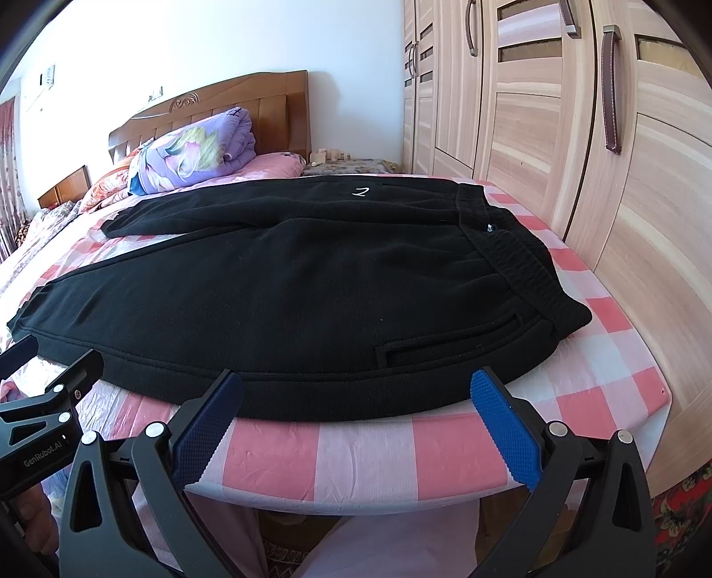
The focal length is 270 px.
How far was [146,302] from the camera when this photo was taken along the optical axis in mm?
233

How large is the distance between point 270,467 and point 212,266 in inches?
8.95

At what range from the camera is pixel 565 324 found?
17.7 cm

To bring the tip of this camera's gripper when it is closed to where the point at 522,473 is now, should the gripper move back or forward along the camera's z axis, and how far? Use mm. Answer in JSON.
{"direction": "back", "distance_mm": 72}

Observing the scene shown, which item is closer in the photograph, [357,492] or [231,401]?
[231,401]

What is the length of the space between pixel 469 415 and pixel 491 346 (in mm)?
54

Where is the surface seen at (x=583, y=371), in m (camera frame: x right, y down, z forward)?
(0.186, 0.063, 0.163)

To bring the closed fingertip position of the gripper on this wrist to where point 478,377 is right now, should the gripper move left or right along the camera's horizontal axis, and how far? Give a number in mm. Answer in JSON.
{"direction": "right", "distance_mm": 49}

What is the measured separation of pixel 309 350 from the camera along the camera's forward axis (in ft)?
0.615

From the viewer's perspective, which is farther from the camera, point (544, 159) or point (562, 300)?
point (544, 159)

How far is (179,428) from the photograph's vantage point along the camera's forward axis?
0.061 metres

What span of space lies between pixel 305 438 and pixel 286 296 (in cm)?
12.6

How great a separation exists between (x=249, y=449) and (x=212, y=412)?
8.1cm

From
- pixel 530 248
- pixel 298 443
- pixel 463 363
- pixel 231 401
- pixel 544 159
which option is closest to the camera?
pixel 231 401

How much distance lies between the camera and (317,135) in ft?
5.219

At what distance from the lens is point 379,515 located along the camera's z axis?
118 millimetres

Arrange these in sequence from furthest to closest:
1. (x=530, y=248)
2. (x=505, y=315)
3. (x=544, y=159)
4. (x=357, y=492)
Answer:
(x=544, y=159), (x=530, y=248), (x=505, y=315), (x=357, y=492)

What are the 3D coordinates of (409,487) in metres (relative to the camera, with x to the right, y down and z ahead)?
(0.028, 0.105, 0.120)

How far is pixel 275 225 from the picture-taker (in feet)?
1.110

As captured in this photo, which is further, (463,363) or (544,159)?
(544,159)

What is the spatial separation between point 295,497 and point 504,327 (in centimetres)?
18.6

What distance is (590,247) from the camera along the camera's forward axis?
293 millimetres

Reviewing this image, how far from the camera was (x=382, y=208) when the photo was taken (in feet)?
1.083

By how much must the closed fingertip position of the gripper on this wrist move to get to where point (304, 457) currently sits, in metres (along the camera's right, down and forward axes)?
(-0.032, 0.057, 0.006)

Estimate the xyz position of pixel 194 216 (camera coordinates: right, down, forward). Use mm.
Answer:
(-254, -121, 357)

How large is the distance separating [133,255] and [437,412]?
17.87 inches

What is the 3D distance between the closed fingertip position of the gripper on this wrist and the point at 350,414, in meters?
0.043
